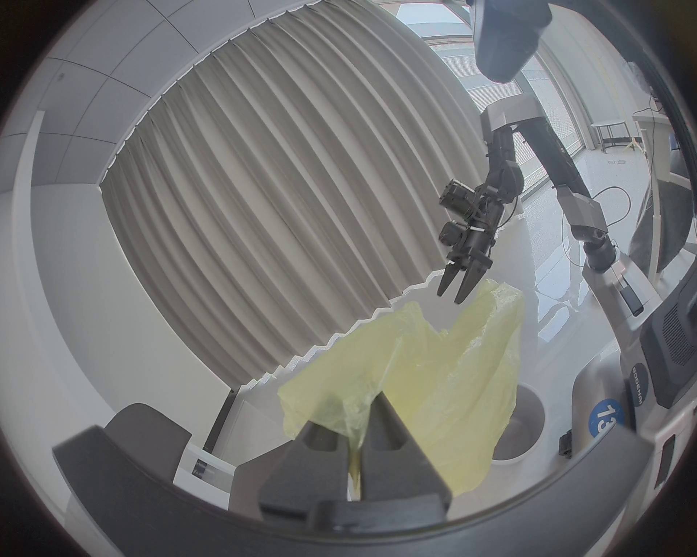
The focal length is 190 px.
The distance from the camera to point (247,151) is 108 cm.
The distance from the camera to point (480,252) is 29 cm.
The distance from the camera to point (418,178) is 125 cm.
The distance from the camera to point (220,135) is 103 cm.
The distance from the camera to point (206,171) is 108 cm.
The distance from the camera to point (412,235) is 141 cm.
